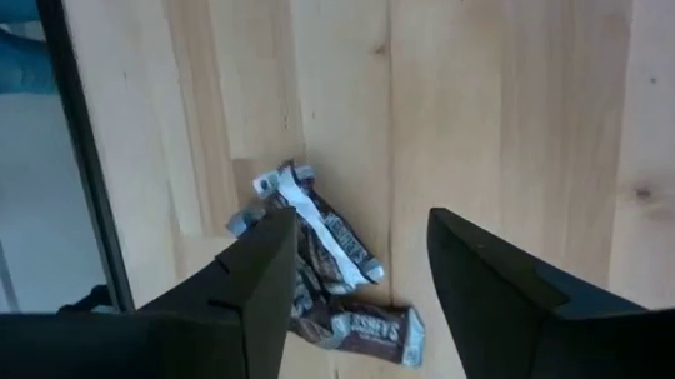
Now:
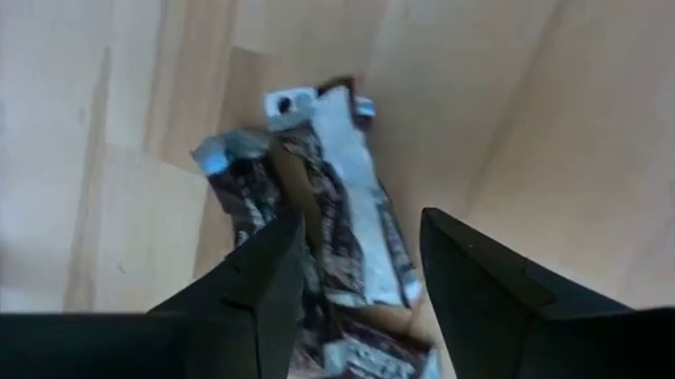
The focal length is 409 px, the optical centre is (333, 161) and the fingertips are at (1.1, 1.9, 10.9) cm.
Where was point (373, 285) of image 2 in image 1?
[347, 274]
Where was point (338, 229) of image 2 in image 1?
[316, 245]
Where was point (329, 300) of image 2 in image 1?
[330, 293]
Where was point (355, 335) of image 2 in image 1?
[355, 311]
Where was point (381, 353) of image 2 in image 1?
[375, 319]
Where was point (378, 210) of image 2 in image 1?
[331, 228]
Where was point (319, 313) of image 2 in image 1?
[323, 301]
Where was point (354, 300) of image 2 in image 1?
[344, 288]
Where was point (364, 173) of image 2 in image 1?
[314, 210]
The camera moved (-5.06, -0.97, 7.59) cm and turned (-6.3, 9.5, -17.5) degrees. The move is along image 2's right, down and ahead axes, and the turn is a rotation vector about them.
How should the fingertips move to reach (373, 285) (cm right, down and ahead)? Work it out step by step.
Same point in image 1: (347, 274)
Lens distortion: small
Without the rotation = (347, 274) rotated by (6.3, -9.5, 17.5) degrees = (253, 217)
Parallax in x = 253 − 373 = -120 px
Pixels from centre = 253 − 333 = -80 px
Depth = (focal length × move right − pixels from centre × move ahead) / parallax = (409 × (-5.06) − (-80) × 7.59) / (-120) = (-2069.54 − (-607.2)) / (-120) = -1462.34 / (-120) = 12.2 cm
Right of the camera = (x − centre x) × depth / focal length = (373 − 333) × 12.2 / 409 = 1.2 cm
Down from the camera = (y − centre y) × depth / focal length = (285 − 161) × 12.2 / 409 = 3.7 cm
From the fingertips = (right, down, depth) − fingertips = (1.2, 3.7, 12.2) − (1.1, 1.9, 10.9) = (0.1, 1.8, 1.3) cm
Would the fingertips close on that exact spot? no
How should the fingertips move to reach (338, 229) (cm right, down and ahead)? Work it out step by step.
Same point in image 1: (316, 245)
Lens distortion: small
Without the rotation = (316, 245) rotated by (6.3, -9.5, 17.5) degrees = (231, 182)
Parallax in x = 231 − 338 = -107 px
Pixels from centre = 231 − 333 = -102 px
Depth = (focal length × move right − pixels from centre × move ahead) / parallax = (409 × (-5.06) − (-102) × 7.59) / (-107) = (-2069.54 − (-774.18)) / (-107) = -1295.36 / (-107) = 12.1 cm
Right of the camera = (x − centre x) × depth / focal length = (338 − 333) × 12.1 / 409 = 0.1 cm
Down from the camera = (y − centre y) × depth / focal length = (229 − 161) × 12.1 / 409 = 2.0 cm
From the fingertips = (right, down, depth) − fingertips = (0.1, 2.0, 12.1) − (1.1, 1.9, 10.9) = (-1.0, 0.1, 1.2) cm
Would the fingertips close on that exact spot? maybe
